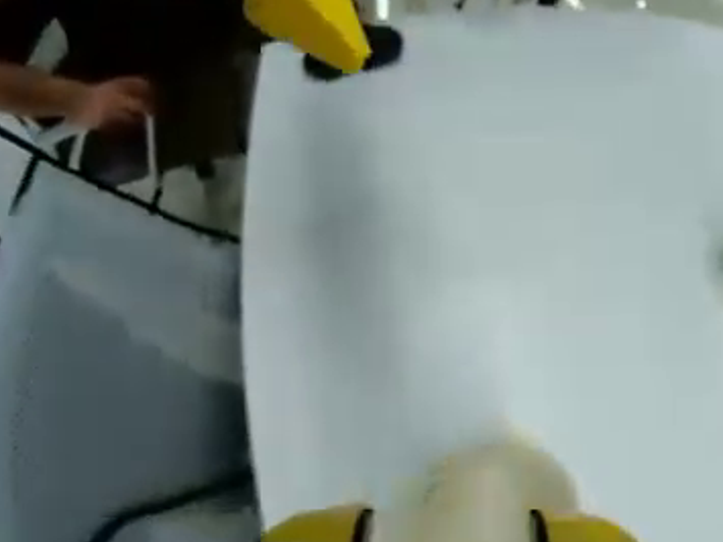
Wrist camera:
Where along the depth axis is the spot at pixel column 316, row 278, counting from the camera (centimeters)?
30.2
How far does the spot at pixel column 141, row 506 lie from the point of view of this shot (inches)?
8.5
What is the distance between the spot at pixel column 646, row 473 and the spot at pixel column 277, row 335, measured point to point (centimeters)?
26.0
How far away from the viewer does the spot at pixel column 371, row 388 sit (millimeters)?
261
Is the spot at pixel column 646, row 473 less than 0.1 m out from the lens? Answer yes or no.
No.
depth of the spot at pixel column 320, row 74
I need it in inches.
15.8
